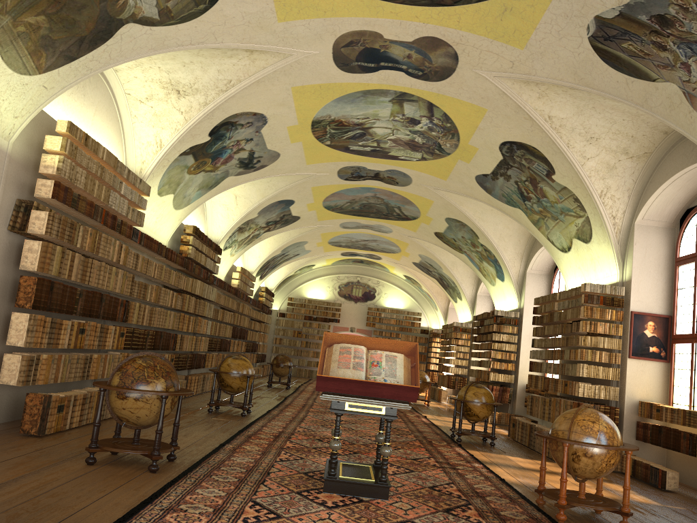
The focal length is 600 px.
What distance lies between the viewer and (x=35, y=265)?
905 cm

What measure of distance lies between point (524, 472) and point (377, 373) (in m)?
5.08

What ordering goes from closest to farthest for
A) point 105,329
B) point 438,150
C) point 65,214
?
point 65,214, point 105,329, point 438,150

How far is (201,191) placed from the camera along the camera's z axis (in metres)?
16.4

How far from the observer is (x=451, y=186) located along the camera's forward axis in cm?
1844

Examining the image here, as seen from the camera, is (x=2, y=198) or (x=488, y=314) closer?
(x=2, y=198)

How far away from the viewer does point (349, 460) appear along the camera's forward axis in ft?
32.2

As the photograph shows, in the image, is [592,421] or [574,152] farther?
[574,152]

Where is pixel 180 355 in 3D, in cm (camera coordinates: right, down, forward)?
(-476, 233, 1712)

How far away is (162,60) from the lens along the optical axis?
37.5ft

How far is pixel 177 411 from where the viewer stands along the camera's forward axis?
27.2ft

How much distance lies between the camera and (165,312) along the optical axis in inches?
602

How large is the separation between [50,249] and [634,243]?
1140 cm

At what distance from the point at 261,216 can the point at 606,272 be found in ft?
40.6

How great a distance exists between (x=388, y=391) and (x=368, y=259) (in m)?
28.9

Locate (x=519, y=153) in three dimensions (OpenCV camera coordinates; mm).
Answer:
(3966, -2790, 14038)

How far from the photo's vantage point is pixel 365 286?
3876 cm

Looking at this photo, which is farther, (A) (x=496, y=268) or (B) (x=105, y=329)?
(A) (x=496, y=268)

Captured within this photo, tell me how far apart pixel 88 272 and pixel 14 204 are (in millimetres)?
1789

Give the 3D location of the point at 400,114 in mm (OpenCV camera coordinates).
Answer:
(1241, -3785, 14389)

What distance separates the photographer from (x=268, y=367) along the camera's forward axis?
34.2m

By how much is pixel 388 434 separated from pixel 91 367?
6.51 m

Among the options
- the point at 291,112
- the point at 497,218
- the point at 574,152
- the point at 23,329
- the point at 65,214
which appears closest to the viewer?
the point at 23,329
